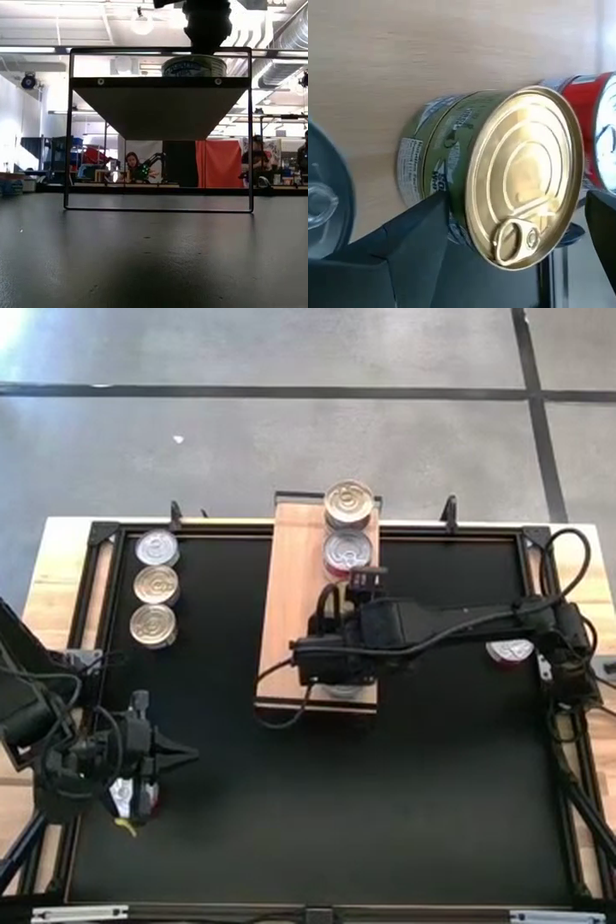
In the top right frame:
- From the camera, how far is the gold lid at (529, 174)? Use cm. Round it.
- 13 cm
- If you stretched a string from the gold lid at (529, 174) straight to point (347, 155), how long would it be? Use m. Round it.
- 0.09 m
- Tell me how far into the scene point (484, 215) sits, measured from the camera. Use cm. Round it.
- 11 cm
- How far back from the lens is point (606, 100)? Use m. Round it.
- 0.17 m
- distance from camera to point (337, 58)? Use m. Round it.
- 0.14 m
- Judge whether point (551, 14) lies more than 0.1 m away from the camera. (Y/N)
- Y
